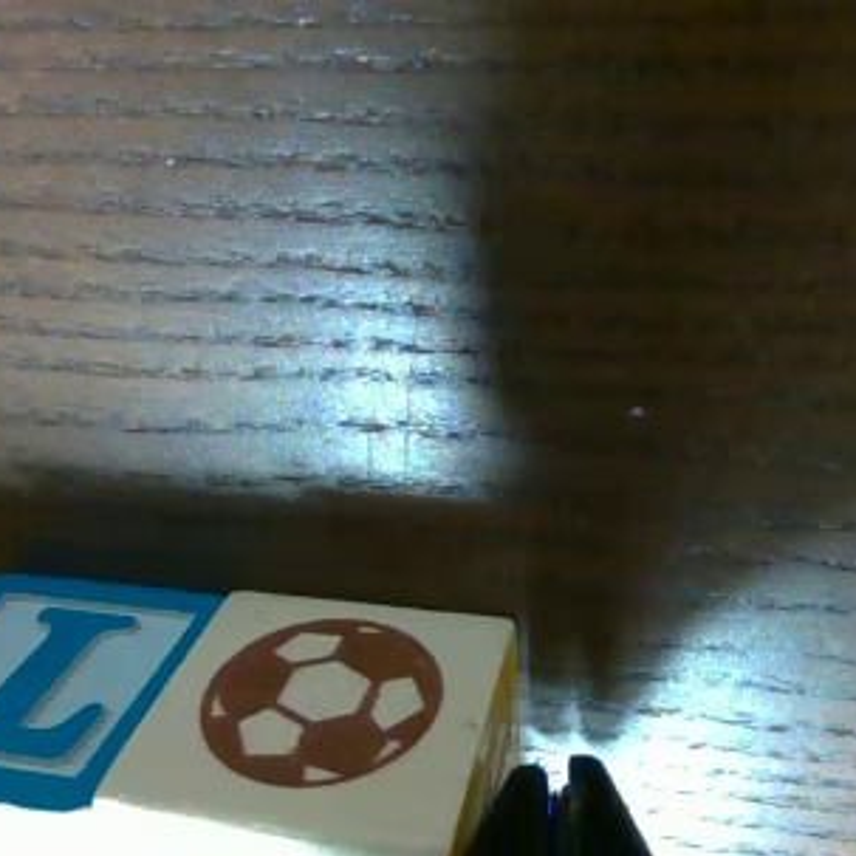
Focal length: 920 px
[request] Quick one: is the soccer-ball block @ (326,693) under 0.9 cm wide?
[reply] No
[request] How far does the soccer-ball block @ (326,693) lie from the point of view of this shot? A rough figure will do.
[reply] 8 cm
